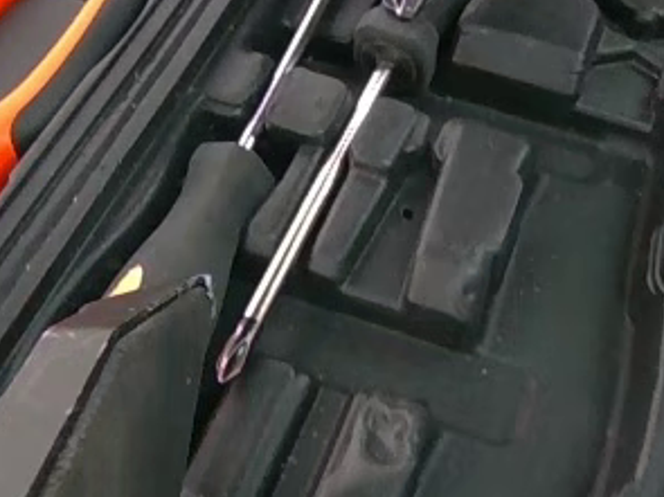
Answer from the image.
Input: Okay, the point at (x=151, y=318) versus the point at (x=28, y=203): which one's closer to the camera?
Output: the point at (x=151, y=318)
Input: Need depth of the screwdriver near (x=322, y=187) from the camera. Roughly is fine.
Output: 21cm
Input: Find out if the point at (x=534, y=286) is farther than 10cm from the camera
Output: yep
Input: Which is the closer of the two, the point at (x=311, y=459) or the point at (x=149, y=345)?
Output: the point at (x=149, y=345)
